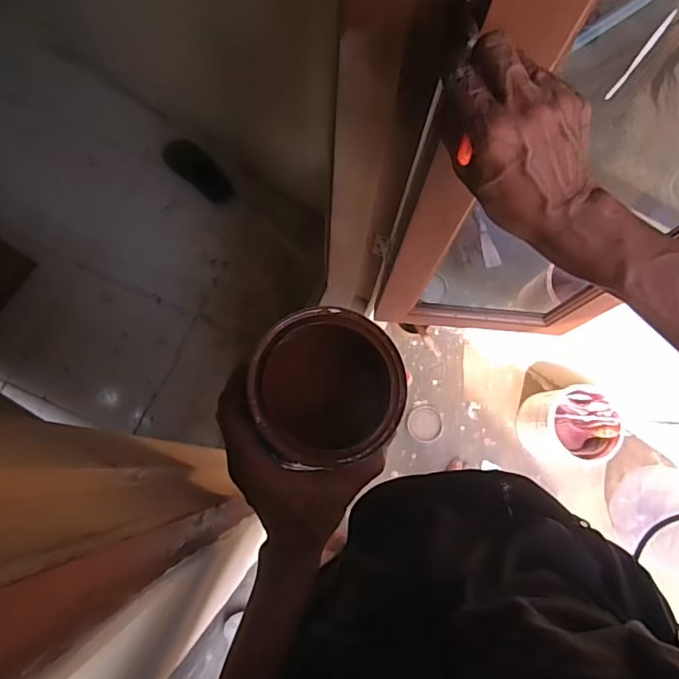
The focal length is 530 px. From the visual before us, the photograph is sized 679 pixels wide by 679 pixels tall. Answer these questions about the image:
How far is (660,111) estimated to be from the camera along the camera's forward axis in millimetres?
1142

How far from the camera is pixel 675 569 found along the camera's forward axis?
1.088 m

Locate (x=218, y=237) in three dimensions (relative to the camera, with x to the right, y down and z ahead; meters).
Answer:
(-0.360, -0.303, 1.565)

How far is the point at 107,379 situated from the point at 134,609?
1.378 m

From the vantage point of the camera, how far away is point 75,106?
1.608m

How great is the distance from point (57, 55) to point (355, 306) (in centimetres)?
127.1

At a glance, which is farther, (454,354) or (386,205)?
(454,354)

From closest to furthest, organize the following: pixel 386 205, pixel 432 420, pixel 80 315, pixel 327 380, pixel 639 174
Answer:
pixel 327 380 → pixel 386 205 → pixel 639 174 → pixel 432 420 → pixel 80 315

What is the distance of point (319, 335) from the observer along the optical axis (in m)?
0.420

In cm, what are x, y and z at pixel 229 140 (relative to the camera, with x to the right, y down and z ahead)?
(-31.4, -57.1, 150.7)

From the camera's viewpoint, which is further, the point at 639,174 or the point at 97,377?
the point at 97,377

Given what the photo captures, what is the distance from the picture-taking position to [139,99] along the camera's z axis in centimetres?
152.6

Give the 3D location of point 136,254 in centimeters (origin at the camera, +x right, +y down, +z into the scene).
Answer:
(-59.4, -24.8, 154.3)

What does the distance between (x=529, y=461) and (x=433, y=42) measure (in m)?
1.155

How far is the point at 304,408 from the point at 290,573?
12.6cm

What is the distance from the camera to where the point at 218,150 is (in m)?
1.543

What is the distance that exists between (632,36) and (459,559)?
4.800ft

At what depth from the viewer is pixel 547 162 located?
0.316 meters

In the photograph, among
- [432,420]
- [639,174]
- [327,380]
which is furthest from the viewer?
[432,420]

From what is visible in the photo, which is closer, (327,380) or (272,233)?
(327,380)

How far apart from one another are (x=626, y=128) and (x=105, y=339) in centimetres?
142.7

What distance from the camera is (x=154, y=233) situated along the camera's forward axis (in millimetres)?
1560

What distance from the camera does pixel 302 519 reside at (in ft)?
1.278
